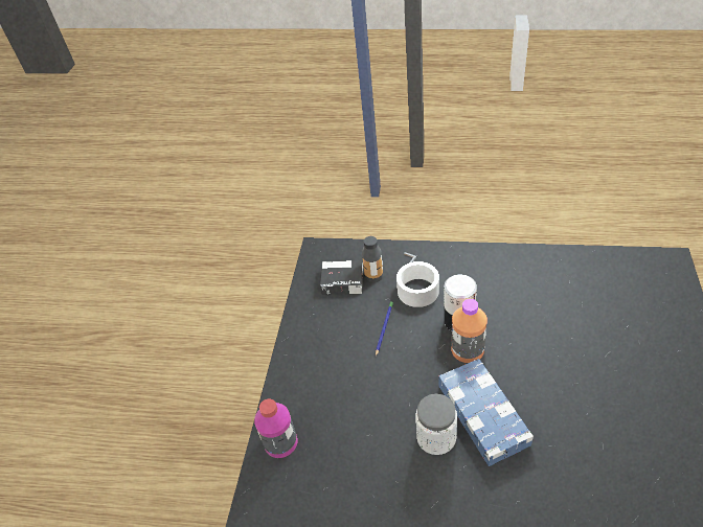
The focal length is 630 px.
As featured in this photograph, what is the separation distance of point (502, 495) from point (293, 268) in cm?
166.7

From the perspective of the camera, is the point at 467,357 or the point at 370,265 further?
the point at 370,265

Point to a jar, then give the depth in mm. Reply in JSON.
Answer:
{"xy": [436, 424], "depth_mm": 1096}

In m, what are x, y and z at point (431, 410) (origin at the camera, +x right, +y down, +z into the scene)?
(0.142, 0.260, 1.115)

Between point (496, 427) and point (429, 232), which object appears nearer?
point (496, 427)

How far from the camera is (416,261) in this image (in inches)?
56.75

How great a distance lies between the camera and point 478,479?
112.3 centimetres

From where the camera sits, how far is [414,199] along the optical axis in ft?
9.404

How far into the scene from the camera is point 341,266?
1481 millimetres

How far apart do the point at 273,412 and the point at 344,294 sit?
1.343 feet

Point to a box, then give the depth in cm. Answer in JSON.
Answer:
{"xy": [485, 412], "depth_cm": 117.1}

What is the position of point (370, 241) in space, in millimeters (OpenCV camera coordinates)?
(44, -50, 1407)

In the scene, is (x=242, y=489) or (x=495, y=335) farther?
(x=495, y=335)

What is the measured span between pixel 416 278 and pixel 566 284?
0.340m

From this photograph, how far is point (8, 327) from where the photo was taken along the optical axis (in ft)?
8.426

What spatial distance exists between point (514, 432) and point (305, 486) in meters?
0.389

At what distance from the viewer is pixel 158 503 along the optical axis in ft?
6.546

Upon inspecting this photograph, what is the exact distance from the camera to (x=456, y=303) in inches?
50.26

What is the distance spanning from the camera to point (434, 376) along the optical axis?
4.201 feet

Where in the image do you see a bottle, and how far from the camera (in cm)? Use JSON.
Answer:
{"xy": [275, 429], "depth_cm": 112.9}
